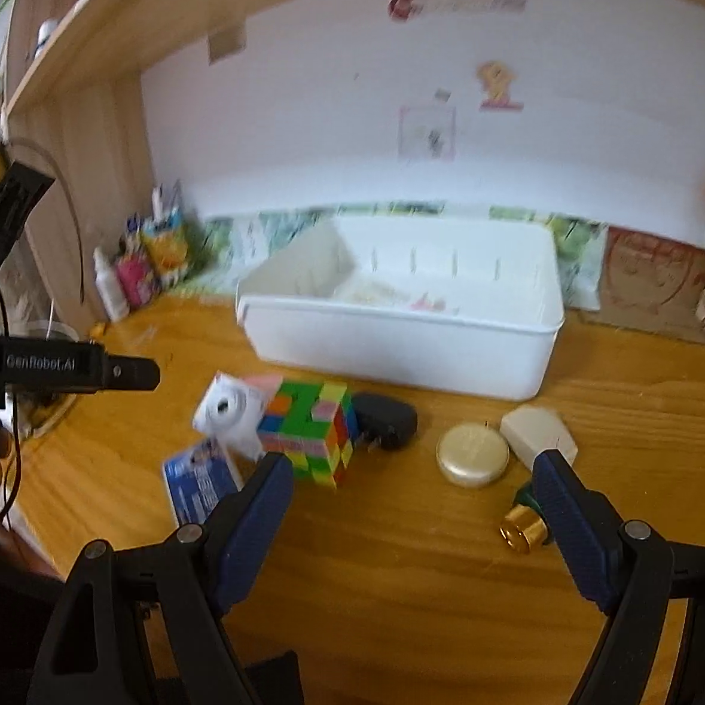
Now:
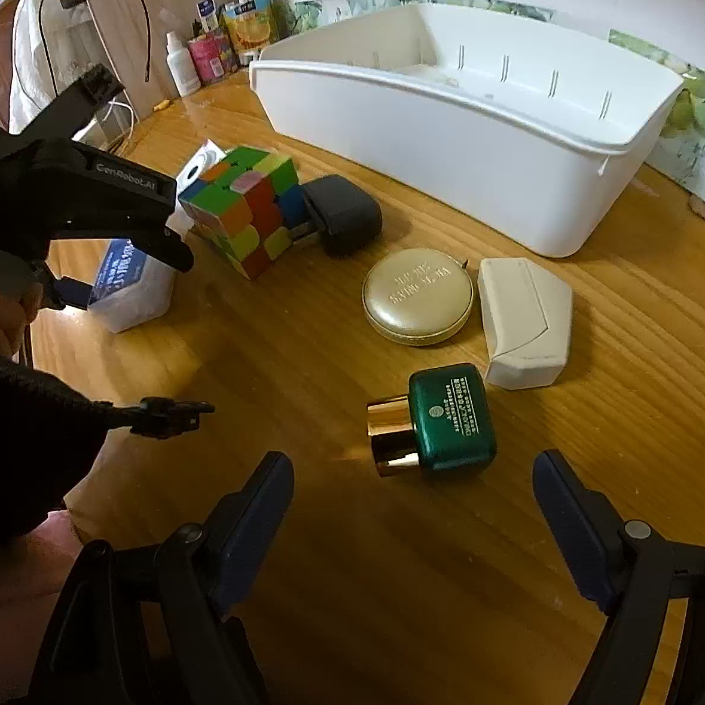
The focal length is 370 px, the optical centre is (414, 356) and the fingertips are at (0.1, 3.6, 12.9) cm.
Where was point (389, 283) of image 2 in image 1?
[458, 453]
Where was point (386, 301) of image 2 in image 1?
[463, 465]
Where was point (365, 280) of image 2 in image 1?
[438, 457]
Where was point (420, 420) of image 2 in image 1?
[540, 510]
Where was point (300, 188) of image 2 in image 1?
[351, 407]
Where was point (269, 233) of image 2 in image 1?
[343, 447]
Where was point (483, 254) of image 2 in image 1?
[491, 414]
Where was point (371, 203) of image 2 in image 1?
[404, 405]
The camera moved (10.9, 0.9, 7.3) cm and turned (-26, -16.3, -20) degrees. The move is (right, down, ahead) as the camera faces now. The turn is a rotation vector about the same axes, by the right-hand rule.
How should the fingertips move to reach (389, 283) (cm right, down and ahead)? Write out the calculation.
In image 1: (458, 453)
Lens distortion: small
With the camera's turn undone = (458, 453) rotated by (26, 16.3, 20) degrees = (560, 314)
Disparity in x = 560 - 389 = 171 px
Pixels from centre = 560 - 414 = 146 px
Depth = (focal length * move right - pixels from centre * move ahead) / disparity = (370 * 10.9 - 146 * 7.3) / 171 = (4033 - 1065.8) / 171 = 2967.2 / 171 = 17.4 cm
Right of the camera = (x - centre x) * depth / focal length = (389 - 414) * 17.4 / 370 = -1.2 cm
Down from the camera = (y - centre y) * depth / focal length = (283 - 356) * 17.4 / 370 = -3.4 cm
Offset = (right, down, depth) - fingertips = (-1.2, -3.4, 17.4) - (0.1, 3.6, 12.9) = (-1.3, -7.0, 4.5) cm
Between the fingers? no
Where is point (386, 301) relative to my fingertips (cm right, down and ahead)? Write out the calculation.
In image 1: (463, 465)
Lens distortion: small
With the camera's turn undone = (463, 465) rotated by (26, 16.3, 20) degrees = (560, 327)
Disparity in x = 560 - 386 = 174 px
Pixels from centre = 560 - 414 = 146 px
Depth = (focal length * move right - pixels from centre * move ahead) / disparity = (370 * 10.9 - 146 * 7.3) / 174 = (4033 - 1065.8) / 174 = 2967.2 / 174 = 17.1 cm
Right of the camera = (x - centre x) * depth / focal length = (386 - 414) * 17.1 / 370 = -1.3 cm
Down from the camera = (y - centre y) * depth / focal length = (301 - 356) * 17.1 / 370 = -2.5 cm
Offset = (right, down, depth) - fingertips = (-1.3, -2.5, 17.1) - (0.1, 3.6, 12.9) = (-1.4, -6.1, 4.2) cm
Between the fingers? no
